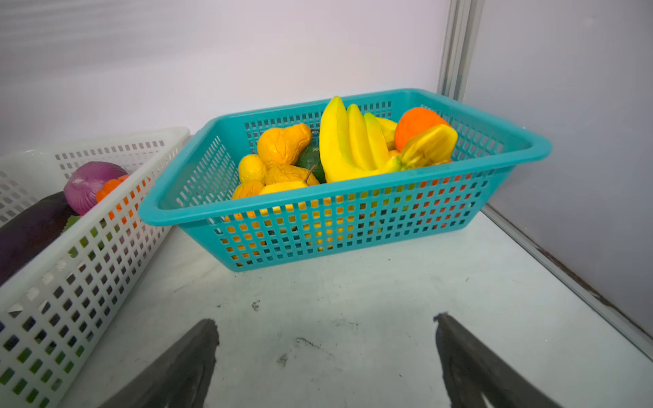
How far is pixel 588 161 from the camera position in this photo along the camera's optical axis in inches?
9.08

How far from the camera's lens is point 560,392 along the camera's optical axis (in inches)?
5.91

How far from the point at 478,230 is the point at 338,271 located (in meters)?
0.171

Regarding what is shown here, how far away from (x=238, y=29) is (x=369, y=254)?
33.4 centimetres

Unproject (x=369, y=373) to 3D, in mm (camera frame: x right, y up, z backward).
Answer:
(35, -121, -168)

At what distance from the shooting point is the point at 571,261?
26.4 centimetres

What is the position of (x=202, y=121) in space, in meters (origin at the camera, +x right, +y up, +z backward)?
(-0.196, 0.117, -0.375)

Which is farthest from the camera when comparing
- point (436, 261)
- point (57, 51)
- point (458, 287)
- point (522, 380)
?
point (57, 51)

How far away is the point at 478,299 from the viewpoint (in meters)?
0.204

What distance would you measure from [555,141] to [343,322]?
29.8 cm

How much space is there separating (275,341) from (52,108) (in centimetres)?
44.9

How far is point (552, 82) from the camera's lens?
0.249 m

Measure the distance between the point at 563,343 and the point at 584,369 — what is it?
16 mm

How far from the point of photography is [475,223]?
0.277m

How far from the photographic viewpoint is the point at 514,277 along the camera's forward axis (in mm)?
217

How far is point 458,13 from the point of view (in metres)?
0.336

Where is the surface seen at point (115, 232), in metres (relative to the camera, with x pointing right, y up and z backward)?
(-0.183, -0.029, -0.202)

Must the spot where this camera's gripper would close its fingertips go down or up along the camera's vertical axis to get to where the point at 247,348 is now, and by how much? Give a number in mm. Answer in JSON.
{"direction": "down", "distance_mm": 67}

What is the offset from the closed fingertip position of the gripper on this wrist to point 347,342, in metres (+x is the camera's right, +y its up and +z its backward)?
(0.022, -0.060, -0.092)

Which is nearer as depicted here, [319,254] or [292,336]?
[292,336]

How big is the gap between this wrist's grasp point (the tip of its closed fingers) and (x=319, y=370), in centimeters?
10.6

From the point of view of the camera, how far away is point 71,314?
0.547ft

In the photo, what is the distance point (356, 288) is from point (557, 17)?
0.332 meters

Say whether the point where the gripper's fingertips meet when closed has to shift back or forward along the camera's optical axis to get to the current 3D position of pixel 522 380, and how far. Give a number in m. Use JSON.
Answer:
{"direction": "back", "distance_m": 0.033}

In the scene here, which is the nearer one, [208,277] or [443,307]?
[443,307]

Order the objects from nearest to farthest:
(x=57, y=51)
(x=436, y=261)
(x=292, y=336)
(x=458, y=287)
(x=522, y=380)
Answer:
1. (x=522, y=380)
2. (x=292, y=336)
3. (x=458, y=287)
4. (x=436, y=261)
5. (x=57, y=51)
